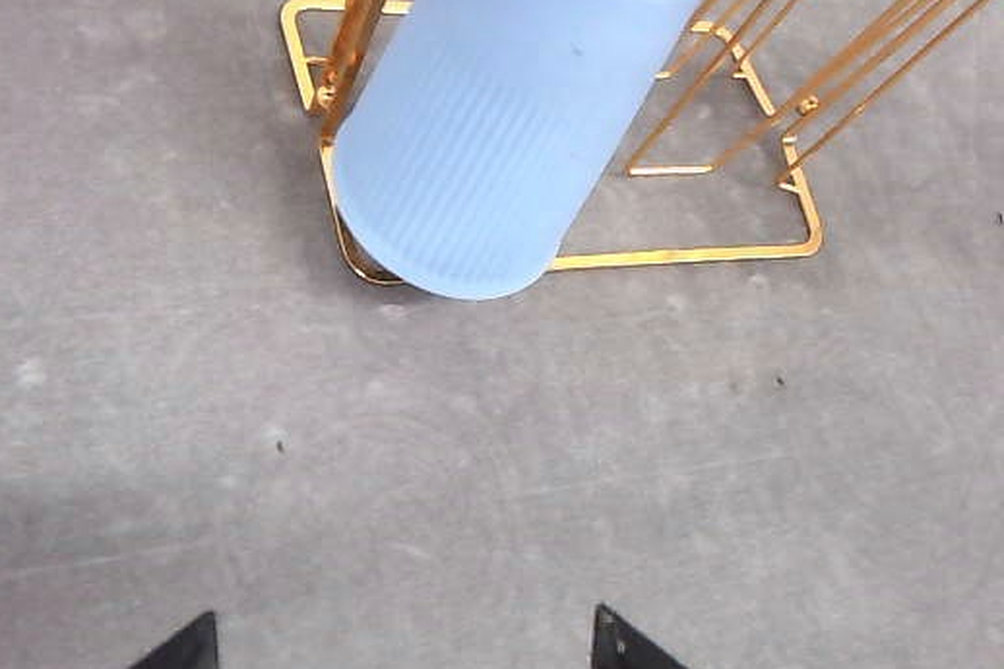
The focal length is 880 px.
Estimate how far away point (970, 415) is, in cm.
40.3
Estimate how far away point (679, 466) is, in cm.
34.3
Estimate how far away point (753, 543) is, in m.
0.341
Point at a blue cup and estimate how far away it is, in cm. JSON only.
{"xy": [502, 97], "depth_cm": 22.6}
